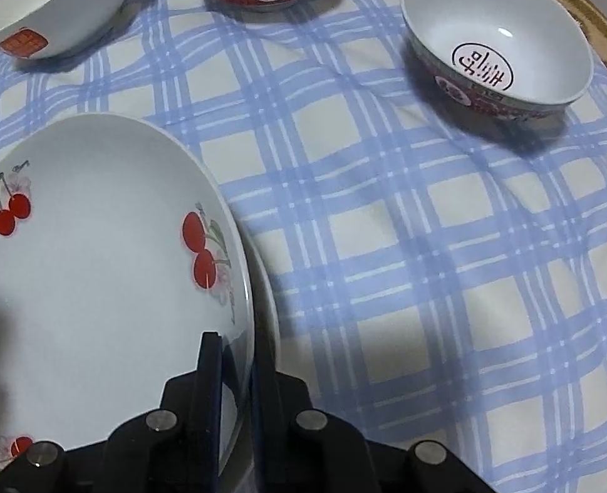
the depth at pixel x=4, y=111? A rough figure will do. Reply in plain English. That's 21 centimetres.
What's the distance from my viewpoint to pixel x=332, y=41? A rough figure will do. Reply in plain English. Depth: 22 centimetres.
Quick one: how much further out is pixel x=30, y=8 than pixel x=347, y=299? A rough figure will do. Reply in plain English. 5 centimetres more distance.
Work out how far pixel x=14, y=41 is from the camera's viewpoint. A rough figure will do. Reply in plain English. Around 18 centimetres.
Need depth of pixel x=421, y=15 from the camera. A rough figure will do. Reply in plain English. 19 centimetres or so.
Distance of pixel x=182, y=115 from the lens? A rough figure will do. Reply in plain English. Approximately 20 centimetres.
